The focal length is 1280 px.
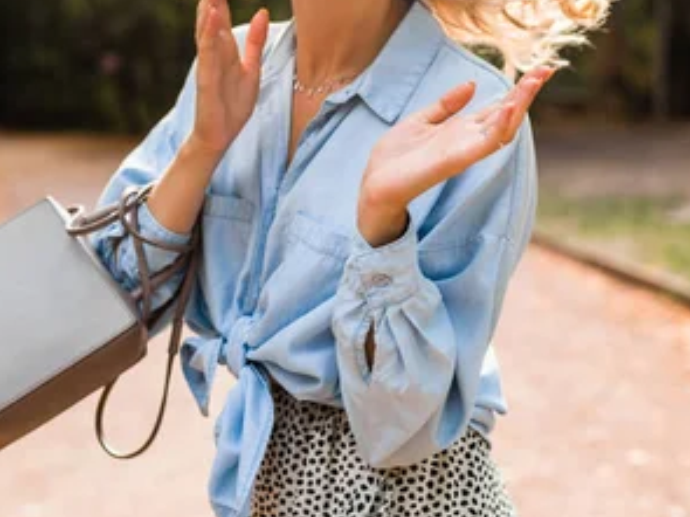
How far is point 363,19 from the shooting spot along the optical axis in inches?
79.9

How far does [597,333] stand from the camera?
867cm

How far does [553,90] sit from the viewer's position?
83.6 ft

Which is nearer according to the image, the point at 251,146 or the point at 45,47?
the point at 251,146

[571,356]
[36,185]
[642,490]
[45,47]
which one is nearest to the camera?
[642,490]

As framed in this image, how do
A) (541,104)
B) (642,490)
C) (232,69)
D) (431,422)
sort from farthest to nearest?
(541,104)
(642,490)
(232,69)
(431,422)

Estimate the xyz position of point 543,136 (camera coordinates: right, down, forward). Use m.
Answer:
(3.67, -2.24, 23.44)

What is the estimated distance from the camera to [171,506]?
5.44 meters

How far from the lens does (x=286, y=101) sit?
6.73 ft

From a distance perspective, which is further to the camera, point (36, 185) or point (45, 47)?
point (45, 47)

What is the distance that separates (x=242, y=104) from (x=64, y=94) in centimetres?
3392

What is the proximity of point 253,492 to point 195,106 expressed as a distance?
2.10 ft

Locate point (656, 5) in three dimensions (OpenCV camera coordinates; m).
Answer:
(6.01, -4.88, 24.40)

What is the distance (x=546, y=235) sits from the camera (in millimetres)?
12847

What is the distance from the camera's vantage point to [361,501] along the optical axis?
189cm

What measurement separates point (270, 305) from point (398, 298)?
27 cm

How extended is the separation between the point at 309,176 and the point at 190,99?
393mm

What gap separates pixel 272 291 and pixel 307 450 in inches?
10.3

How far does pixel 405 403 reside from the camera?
1667 mm

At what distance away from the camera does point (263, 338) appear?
187 cm

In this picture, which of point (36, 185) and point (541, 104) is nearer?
point (36, 185)

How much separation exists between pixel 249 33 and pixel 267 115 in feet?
0.45

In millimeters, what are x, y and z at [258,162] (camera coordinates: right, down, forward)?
(-139, -154, 2051)
